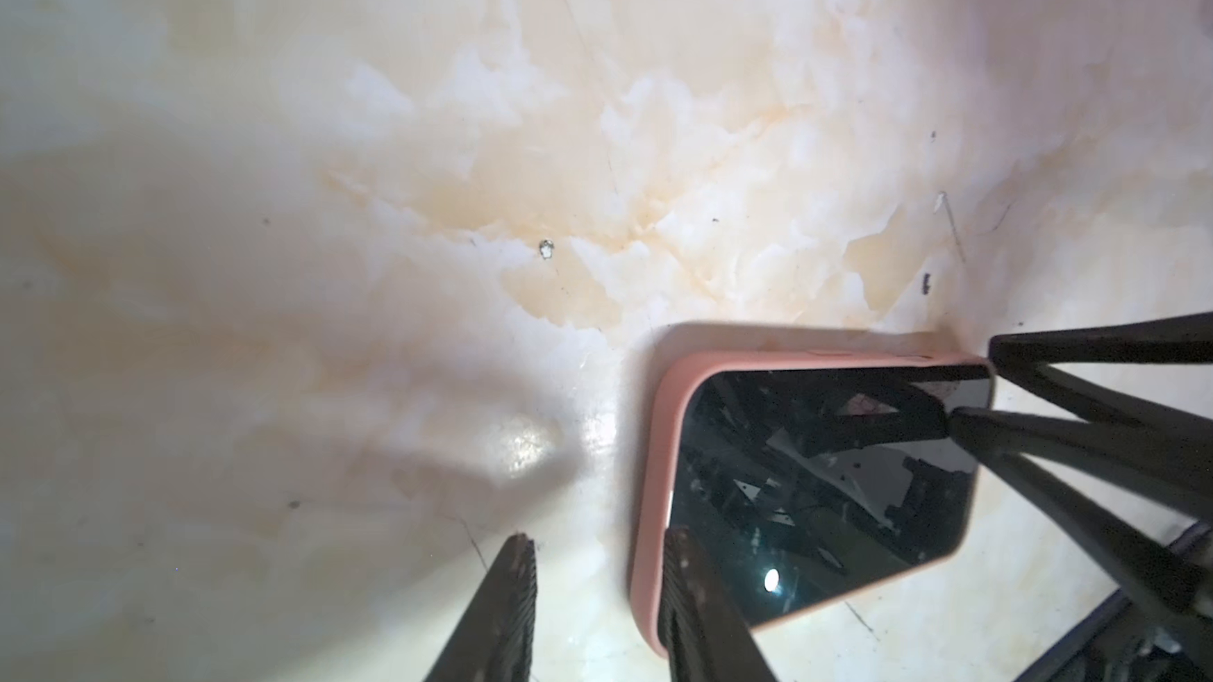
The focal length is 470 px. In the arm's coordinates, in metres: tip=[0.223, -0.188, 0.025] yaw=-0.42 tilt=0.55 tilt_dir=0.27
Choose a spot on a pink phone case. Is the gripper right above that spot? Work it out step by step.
Pink phone case: pixel (657, 478)
Spot straight below the gripper: (558, 517)
Offset right in the picture ≈ 0.023 m
Offset up in the picture ≈ 0.008 m
Picture right, in the arm's axes = (cos(yaw), sin(yaw)) = (cos(-0.42), sin(-0.42)) = (0.913, -0.408)
Picture up, in the arm's axes = (-sin(yaw), cos(yaw)) = (0.408, 0.913)
Move = offset right × picture right + offset up × picture up = 0.023 × (0.913, -0.408) + 0.008 × (0.408, 0.913) = (0.024, -0.002) m
New position = tip + move = (0.223, -0.188) + (0.024, -0.002) = (0.247, -0.190) m
Distance to move = √(0.024² + (-0.002)²) = 0.024 m
Lined up (within 0.02 m)? 0.024 ≥ 0.02, so no
